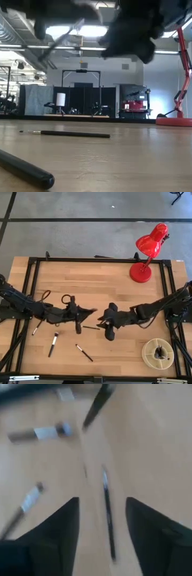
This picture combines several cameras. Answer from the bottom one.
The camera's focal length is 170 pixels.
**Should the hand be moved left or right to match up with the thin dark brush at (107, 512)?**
Looks like right.

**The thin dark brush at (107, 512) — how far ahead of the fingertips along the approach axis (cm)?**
Roughly 12.0 cm ahead of the tips.

